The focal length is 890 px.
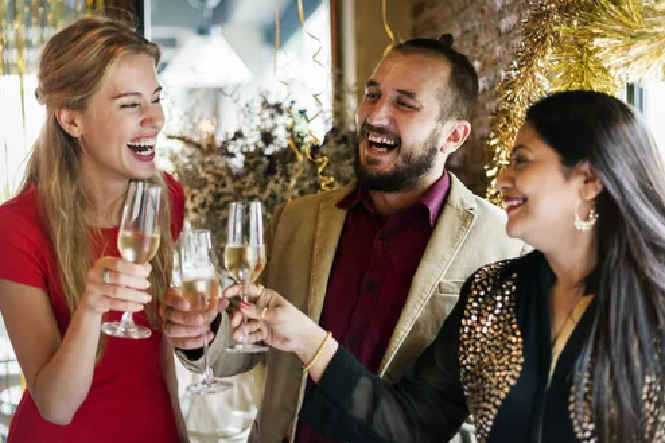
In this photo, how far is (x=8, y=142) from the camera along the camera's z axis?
4.65 m

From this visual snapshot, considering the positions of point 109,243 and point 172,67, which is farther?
point 172,67

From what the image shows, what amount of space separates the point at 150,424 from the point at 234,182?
5.02ft

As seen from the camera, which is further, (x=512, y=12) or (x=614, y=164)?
(x=512, y=12)

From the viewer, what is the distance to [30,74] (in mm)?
4606

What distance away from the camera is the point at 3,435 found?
461 cm

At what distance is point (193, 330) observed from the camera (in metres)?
1.87

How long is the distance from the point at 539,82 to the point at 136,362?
1238 millimetres

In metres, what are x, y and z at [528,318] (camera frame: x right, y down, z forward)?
(0.36, 0.18, 1.64)

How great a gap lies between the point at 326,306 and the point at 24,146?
3138 millimetres

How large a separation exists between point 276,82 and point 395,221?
2894mm

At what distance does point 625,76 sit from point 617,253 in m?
0.64

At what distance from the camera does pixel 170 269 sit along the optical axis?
2164 millimetres

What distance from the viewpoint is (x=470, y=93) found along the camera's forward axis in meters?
2.31

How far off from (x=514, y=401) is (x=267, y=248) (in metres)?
0.90

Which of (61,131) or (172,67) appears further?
(172,67)

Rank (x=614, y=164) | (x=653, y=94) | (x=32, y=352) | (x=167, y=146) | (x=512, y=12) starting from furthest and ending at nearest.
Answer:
(x=167, y=146) > (x=512, y=12) > (x=653, y=94) > (x=32, y=352) > (x=614, y=164)

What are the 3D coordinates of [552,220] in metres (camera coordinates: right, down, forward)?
(0.39, 0.00, 1.57)

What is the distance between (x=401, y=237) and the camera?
6.88 feet

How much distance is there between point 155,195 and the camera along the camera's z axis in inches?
64.6

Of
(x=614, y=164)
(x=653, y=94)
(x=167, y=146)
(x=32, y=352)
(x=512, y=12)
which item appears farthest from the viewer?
(x=167, y=146)

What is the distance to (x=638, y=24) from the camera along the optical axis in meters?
1.85

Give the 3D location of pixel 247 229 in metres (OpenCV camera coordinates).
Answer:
(-0.17, 0.02, 1.76)
